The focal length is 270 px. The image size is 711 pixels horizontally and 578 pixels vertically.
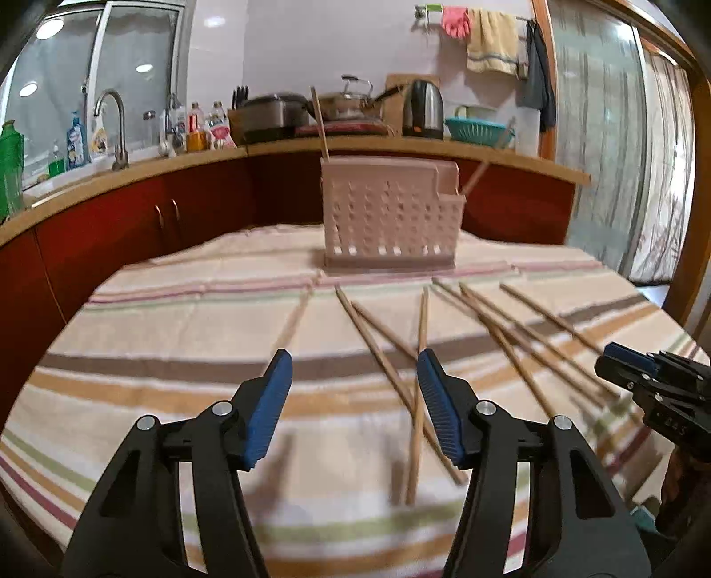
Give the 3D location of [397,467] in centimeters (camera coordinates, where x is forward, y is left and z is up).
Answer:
(13.9, -2.5, -10.9)

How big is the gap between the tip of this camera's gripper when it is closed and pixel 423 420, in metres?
0.082

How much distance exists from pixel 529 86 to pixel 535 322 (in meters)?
1.124

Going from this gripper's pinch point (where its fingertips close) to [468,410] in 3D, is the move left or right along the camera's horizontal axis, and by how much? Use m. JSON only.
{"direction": "right", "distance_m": 0.036}

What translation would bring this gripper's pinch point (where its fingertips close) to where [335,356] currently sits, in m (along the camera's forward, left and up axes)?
(0.095, 0.018, -0.024)

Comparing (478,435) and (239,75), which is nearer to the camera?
(478,435)

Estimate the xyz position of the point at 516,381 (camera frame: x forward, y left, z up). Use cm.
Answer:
(19.3, -13.5, -7.9)

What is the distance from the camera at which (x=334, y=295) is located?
1.014 feet

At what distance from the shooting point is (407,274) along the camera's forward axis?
355 mm

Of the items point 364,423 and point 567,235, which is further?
point 567,235

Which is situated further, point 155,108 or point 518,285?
point 155,108

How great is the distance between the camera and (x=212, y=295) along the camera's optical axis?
305 millimetres

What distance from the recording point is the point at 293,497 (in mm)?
120

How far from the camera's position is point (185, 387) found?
182 millimetres

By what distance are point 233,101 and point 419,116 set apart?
922mm

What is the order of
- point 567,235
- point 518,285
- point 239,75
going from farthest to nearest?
1. point 239,75
2. point 567,235
3. point 518,285

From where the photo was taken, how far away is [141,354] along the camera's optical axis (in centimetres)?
20.6

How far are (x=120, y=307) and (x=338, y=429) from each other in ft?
1.104

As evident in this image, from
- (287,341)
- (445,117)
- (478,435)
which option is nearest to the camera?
(478,435)

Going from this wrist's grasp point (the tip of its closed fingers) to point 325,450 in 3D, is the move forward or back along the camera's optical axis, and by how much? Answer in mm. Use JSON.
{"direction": "forward", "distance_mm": 19}

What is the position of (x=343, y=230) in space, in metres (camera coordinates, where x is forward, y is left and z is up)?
(0.329, 0.016, 0.069)

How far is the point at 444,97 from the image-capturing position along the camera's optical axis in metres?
0.989

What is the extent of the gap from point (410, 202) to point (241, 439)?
0.302 m

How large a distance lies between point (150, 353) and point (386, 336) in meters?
0.235

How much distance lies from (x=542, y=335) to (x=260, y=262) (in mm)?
382

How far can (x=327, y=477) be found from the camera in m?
0.133

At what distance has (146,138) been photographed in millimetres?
899
